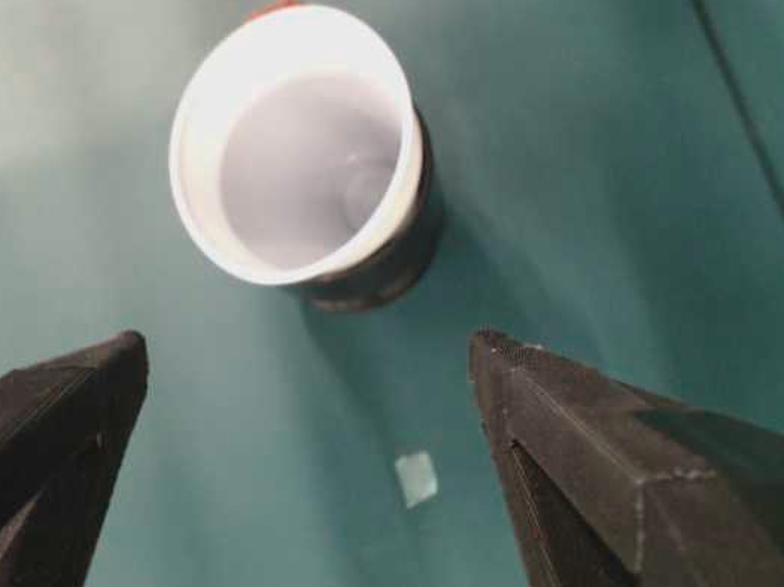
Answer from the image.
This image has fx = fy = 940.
range to the cup:
32.3 centimetres
the cup span across:
7.6 centimetres
